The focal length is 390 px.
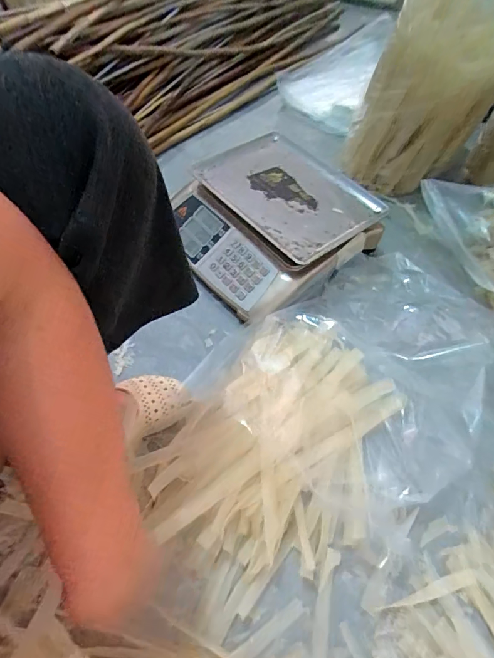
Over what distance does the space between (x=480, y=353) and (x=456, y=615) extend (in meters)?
0.35

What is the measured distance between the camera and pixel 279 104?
1153mm

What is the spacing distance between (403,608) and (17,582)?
471 mm

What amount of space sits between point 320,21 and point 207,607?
167.2 cm

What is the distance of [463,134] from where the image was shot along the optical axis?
0.86 m

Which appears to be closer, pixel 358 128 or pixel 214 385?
pixel 214 385

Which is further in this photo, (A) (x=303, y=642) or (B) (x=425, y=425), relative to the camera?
(B) (x=425, y=425)

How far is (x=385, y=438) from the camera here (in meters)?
0.58

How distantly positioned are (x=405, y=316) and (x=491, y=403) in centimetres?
19.5

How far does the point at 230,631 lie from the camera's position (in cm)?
45.9

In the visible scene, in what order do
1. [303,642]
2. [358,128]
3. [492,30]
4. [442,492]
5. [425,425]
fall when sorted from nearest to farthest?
[303,642] → [442,492] → [425,425] → [492,30] → [358,128]

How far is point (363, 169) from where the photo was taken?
0.93 m

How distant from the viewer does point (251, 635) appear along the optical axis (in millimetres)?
455

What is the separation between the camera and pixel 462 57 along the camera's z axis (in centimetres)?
71.6

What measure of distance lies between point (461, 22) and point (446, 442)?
700 millimetres

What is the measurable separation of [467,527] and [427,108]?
75.6cm

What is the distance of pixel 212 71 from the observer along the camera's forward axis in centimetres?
115.4

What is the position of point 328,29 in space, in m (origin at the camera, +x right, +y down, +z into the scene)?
(0.291, -1.074, 1.408)

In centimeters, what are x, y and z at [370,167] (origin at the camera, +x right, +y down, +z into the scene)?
(28.9, -37.8, 91.6)

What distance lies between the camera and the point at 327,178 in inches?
31.13

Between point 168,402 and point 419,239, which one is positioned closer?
point 168,402

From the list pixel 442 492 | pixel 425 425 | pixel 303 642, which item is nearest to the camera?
pixel 303 642

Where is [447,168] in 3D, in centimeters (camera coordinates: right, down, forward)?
(49.6, -39.7, 96.8)
